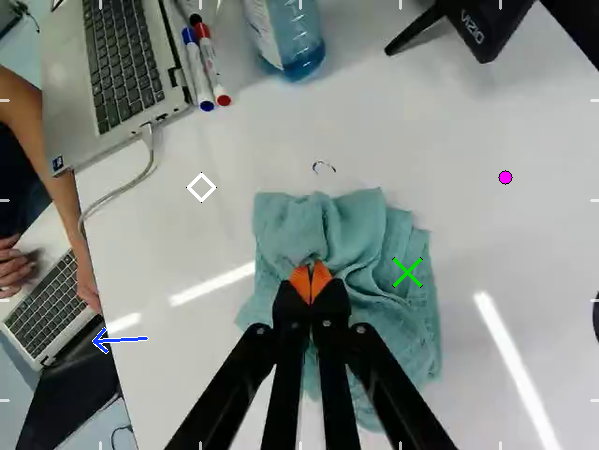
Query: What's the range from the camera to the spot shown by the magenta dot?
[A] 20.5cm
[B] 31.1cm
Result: [A]
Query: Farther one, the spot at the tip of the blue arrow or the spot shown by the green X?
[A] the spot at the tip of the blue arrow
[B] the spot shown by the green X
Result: [A]
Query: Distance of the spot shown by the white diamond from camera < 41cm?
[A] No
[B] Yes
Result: [B]
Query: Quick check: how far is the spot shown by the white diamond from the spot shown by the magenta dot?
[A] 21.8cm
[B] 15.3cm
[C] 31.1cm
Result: [C]
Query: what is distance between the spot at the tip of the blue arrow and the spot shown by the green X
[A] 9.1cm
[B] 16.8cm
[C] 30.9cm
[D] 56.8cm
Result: [D]
